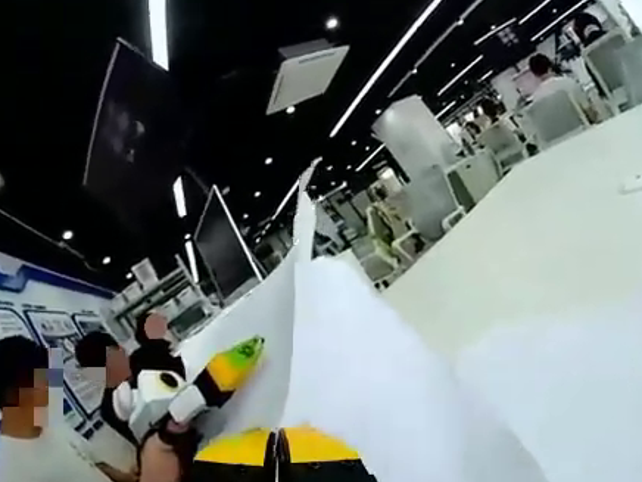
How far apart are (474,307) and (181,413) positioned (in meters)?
0.31

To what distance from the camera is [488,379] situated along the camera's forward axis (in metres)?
0.19

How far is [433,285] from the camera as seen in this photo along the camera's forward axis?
0.46 m

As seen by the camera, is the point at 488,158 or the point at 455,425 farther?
the point at 488,158

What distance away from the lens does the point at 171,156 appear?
2.291 feet

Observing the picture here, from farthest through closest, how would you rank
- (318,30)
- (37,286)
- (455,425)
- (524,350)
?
(318,30) → (37,286) → (524,350) → (455,425)

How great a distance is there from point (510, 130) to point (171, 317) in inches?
211.78

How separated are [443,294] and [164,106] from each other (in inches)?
27.19

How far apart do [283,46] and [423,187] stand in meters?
2.04

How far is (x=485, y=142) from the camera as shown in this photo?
308.5 cm

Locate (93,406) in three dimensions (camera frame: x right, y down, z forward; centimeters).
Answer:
(-189.3, 133.6, 179.9)

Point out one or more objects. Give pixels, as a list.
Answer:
- table chairs (555, 117)
- papers (393, 375)

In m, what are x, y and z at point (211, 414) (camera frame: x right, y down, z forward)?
(-0.096, 0.156, 0.234)

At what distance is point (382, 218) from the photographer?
2625 mm

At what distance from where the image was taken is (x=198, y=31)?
2.06m

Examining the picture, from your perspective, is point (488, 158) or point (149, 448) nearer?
point (149, 448)

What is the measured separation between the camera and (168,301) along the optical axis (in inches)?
179.15

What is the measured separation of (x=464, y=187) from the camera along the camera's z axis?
325.1 centimetres
